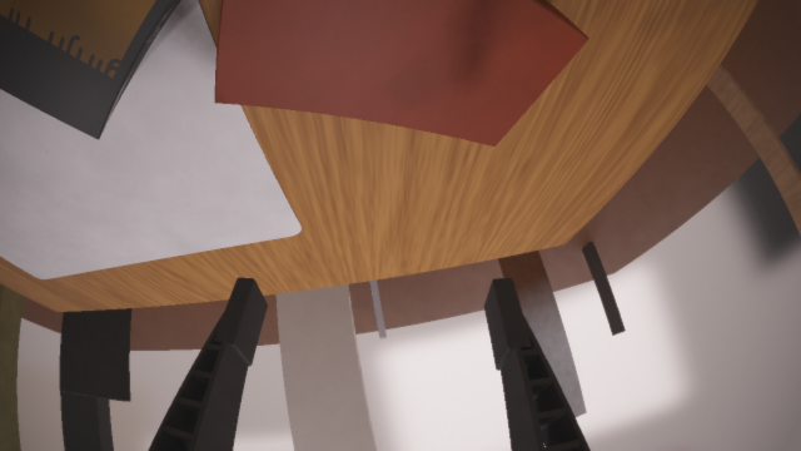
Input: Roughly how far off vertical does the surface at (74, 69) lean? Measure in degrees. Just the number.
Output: 90
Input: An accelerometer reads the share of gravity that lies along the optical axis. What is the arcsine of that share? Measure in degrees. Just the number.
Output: 28
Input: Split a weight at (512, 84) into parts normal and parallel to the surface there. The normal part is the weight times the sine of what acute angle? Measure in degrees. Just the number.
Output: 90
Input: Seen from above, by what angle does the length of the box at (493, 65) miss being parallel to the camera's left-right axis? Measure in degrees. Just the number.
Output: 24
